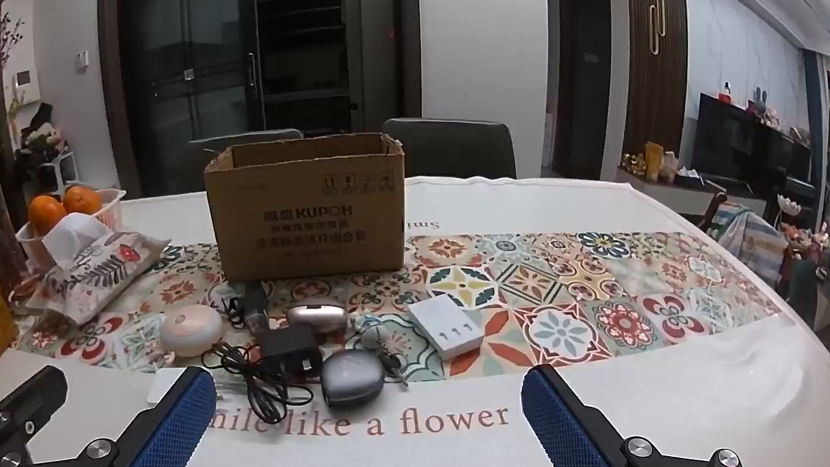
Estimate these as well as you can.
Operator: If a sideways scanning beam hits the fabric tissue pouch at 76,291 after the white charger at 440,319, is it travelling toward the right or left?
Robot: Left
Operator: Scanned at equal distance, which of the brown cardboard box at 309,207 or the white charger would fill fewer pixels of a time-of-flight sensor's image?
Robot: The white charger
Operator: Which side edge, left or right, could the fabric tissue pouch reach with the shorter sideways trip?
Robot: Left
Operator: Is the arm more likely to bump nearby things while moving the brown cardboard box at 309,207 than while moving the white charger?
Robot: Yes
